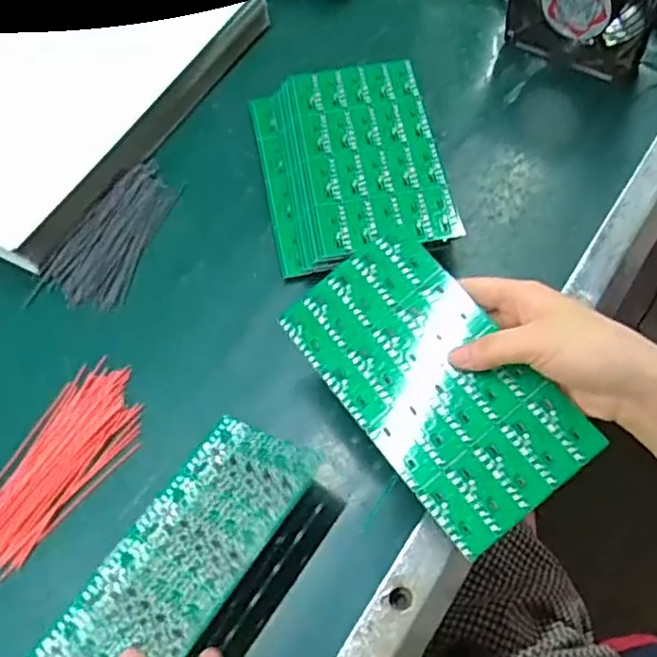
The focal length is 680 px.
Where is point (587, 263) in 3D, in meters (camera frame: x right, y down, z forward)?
(0.189, -0.048, 0.485)

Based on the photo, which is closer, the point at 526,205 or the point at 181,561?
the point at 181,561

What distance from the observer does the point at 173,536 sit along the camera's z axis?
1.402 ft

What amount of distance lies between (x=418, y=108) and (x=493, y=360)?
0.268 metres

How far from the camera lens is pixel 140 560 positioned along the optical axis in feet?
1.391

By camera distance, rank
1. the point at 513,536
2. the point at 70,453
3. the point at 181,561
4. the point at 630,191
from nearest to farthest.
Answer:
the point at 181,561 → the point at 70,453 → the point at 630,191 → the point at 513,536

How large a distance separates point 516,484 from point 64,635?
0.909 feet

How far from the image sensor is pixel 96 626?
40.7cm

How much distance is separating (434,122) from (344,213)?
0.467 feet

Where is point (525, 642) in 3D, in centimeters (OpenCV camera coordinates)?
(15.4, 24.5, 51.1)

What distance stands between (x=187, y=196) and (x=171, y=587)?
0.306 metres

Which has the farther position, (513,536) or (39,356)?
(513,536)

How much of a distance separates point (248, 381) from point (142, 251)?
0.460 ft

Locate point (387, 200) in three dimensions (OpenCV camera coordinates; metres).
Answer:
(0.045, -0.096, 0.515)

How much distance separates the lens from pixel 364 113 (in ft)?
1.834

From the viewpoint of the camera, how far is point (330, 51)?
2.092 ft

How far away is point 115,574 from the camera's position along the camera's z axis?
424 millimetres

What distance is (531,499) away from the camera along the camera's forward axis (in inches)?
14.14

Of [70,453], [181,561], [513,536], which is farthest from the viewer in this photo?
[513,536]

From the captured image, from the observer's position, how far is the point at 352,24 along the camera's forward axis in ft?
2.138

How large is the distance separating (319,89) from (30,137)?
0.245 m

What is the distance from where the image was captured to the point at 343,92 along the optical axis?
1.877 feet

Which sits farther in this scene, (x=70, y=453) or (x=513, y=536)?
(x=513, y=536)
